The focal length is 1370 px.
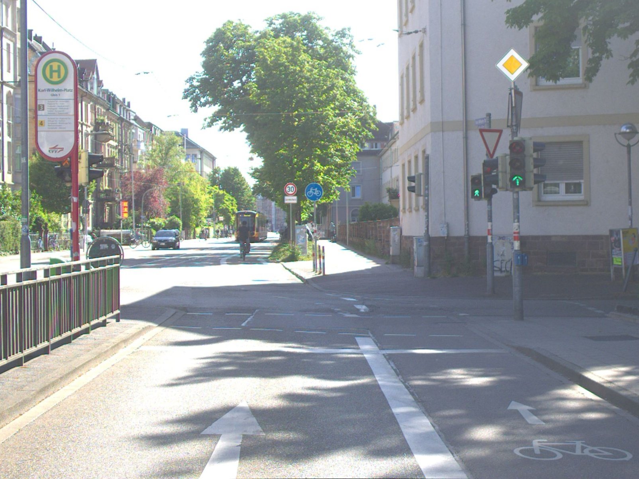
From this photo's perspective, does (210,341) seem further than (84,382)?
Yes

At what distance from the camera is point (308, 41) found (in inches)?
2619

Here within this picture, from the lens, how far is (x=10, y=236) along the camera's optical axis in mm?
74762

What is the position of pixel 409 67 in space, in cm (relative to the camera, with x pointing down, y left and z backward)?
(-600, -316, -4801)

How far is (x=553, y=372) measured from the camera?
49.3 feet

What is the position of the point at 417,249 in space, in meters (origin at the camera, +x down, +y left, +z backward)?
(0.32, -3.16, -44.23)

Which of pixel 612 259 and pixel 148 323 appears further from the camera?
pixel 612 259

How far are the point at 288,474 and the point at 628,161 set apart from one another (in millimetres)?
27488

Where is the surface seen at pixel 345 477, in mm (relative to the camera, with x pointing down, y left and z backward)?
(1459, -159, -8457)

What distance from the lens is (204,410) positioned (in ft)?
37.9

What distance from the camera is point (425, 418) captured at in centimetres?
1109

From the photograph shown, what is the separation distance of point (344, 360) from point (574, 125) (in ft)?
66.9

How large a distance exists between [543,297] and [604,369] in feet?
53.4

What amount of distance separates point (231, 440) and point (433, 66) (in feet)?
98.9

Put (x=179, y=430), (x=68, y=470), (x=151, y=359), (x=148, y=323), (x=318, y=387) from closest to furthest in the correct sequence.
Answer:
(x=68, y=470) < (x=179, y=430) < (x=318, y=387) < (x=151, y=359) < (x=148, y=323)

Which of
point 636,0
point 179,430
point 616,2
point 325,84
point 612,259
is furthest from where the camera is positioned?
point 325,84

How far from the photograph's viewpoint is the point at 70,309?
15747 mm

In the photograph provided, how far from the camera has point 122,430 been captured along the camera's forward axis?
10.5 metres

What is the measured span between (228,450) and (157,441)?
709 millimetres

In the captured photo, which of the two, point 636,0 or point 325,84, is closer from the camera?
point 636,0

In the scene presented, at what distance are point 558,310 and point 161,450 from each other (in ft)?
55.2

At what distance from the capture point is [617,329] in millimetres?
20640

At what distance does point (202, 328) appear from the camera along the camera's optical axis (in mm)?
21376
